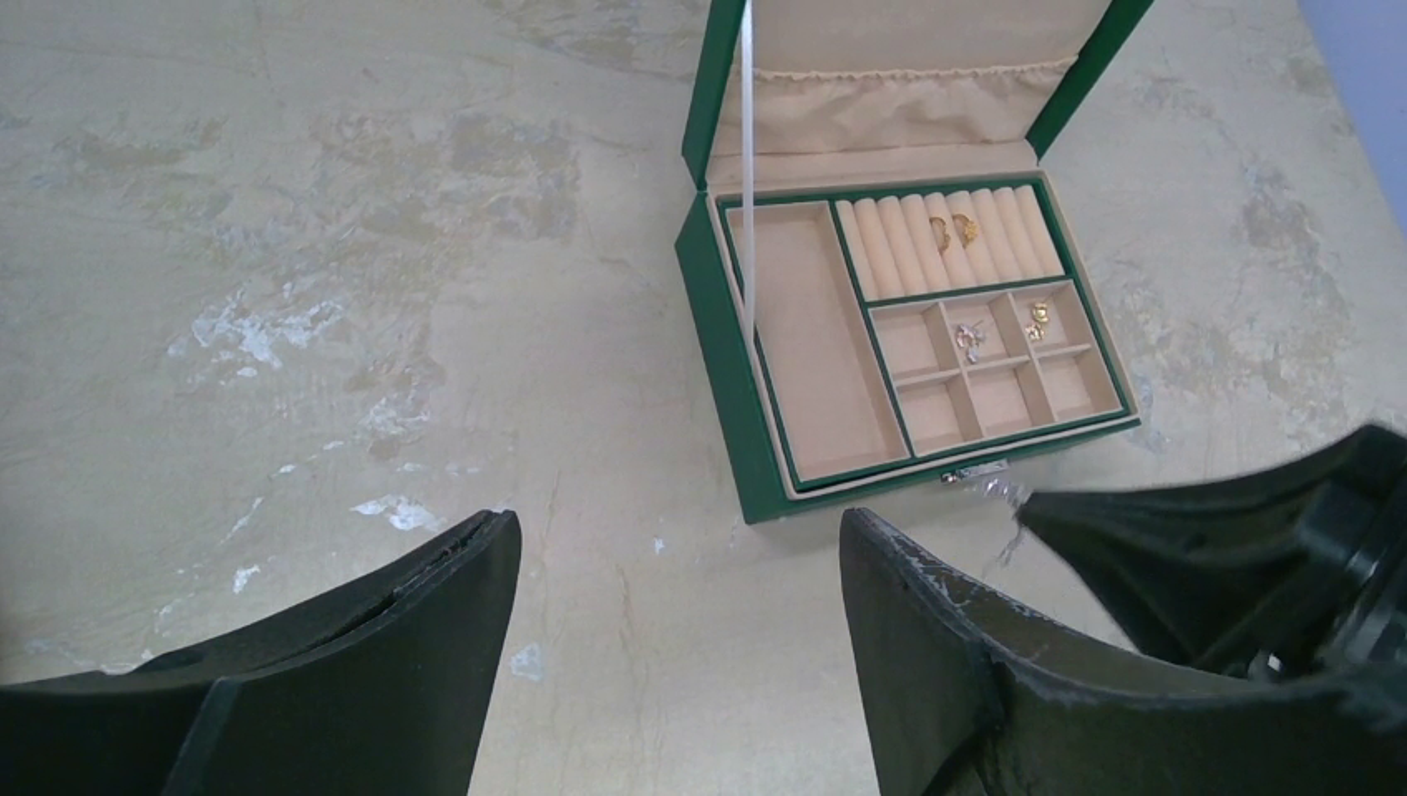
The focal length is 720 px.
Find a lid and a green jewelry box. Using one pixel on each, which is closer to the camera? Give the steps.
Lid: pixel (886, 75), depth ≈ 36.2 cm
Green jewelry box: pixel (929, 365), depth ≈ 39.9 cm
Depths: 36.2 < 39.9
Closer: lid
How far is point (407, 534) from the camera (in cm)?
34.2
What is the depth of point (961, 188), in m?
0.42
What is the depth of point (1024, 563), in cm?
42.7
